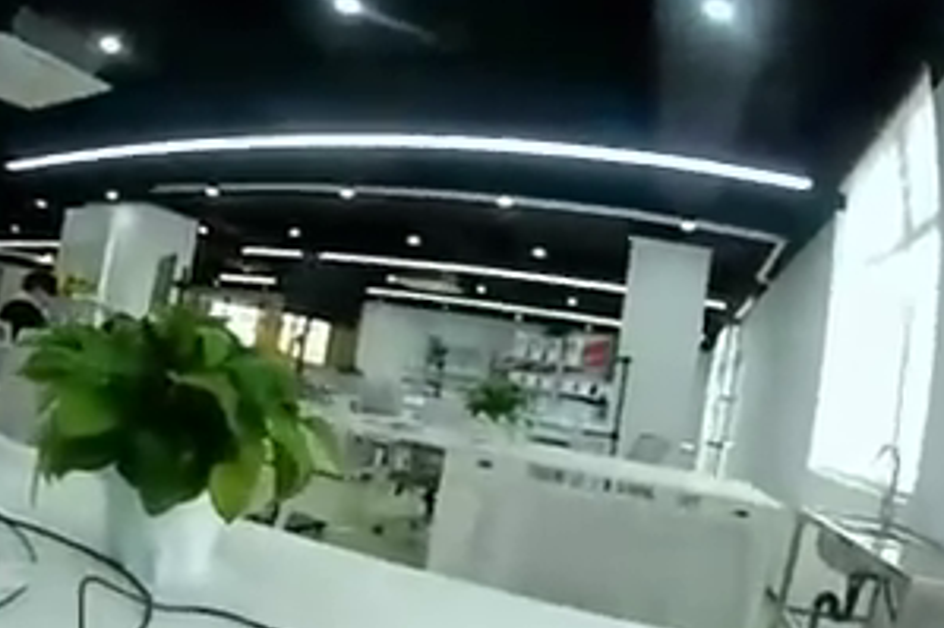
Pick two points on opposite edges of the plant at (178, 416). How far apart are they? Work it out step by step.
Actual span: about 20.0 cm
Edges: (162, 311), (192, 498)
Span in pixels = sqrt((192 - 162)^2 + (498 - 311)^2) = 189 px
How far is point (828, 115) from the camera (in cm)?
267.4
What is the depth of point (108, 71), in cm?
356.7
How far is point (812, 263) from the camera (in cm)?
393.1
